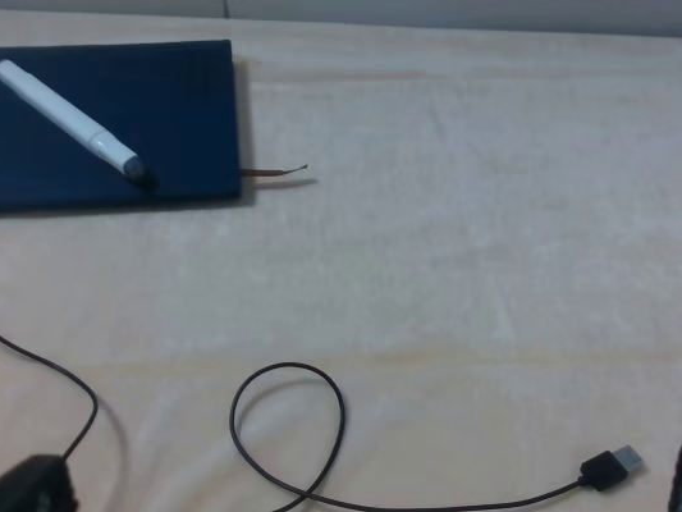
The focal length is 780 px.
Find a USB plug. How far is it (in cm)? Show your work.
Location: (610, 464)
Edges: (581, 483), (637, 455)
Size in the image = sqrt((637 - 581)^2 + (483 - 455)^2) = 63 px
Physical size: about 3.3 cm
Depth = focal length * physical size / size in the image = 780 * 3.3 / 63 = 40.9 cm
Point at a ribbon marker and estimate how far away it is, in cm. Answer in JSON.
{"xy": [273, 173], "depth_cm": 52.4}
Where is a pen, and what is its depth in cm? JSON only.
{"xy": [68, 118], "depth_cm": 50.9}
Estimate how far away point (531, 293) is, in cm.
47.2
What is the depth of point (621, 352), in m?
0.45
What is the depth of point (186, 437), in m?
0.40
